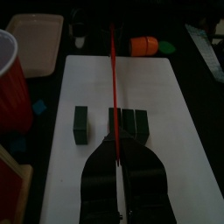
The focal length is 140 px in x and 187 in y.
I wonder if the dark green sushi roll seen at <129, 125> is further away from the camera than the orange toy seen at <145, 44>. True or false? false
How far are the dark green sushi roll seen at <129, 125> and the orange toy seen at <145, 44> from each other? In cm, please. 20.1 cm
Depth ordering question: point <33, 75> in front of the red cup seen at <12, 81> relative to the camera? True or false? false
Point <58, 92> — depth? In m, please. 0.286 m
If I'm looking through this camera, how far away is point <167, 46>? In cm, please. 37.9 cm
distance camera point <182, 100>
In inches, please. 11.4 in
